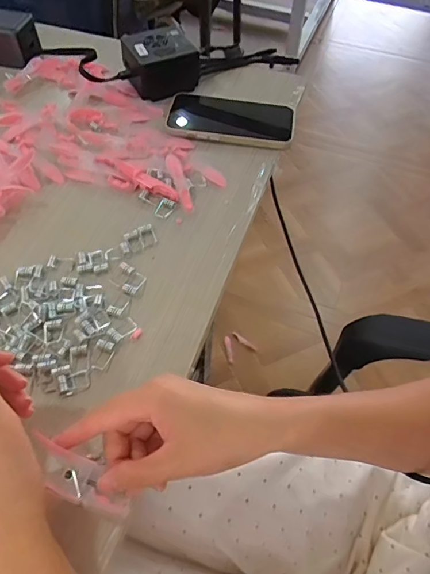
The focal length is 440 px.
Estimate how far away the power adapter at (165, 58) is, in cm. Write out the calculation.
Endpoints: (125, 67), (199, 52)
True size ≈ 9.2 cm
Size in the image = √((199 − 125)² + (67 − 52)²) = 76 px
Depth = focal length × true size ÷ size in the image = 440 × 9.2 ÷ 76 = 53.3 cm
